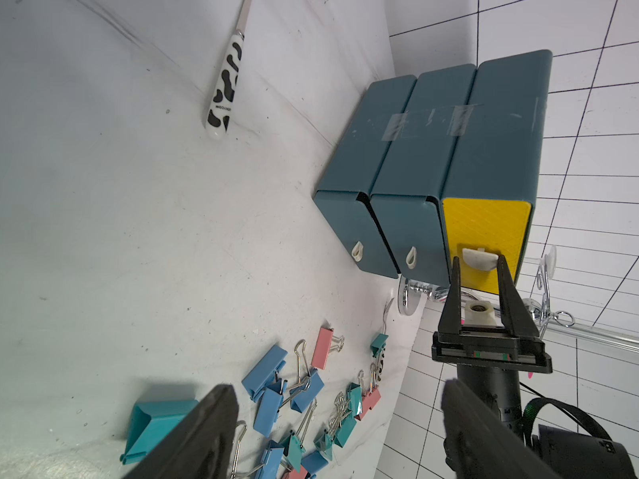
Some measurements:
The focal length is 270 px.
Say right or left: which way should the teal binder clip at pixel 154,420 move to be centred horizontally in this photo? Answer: right
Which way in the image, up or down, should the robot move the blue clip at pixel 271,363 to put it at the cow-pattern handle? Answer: up
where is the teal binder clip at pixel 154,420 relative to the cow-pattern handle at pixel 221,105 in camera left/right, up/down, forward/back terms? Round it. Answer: left 4 centimetres, down 21 centimetres, back 2 centimetres
